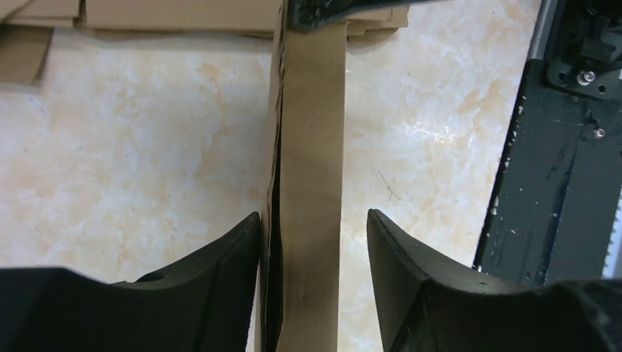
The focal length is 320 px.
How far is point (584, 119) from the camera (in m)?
0.298
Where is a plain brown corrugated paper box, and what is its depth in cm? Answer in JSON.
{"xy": [307, 75], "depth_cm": 14.4}
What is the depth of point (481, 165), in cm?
29.4
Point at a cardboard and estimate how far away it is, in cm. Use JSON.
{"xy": [24, 40], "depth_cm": 25.5}
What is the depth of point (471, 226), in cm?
29.2
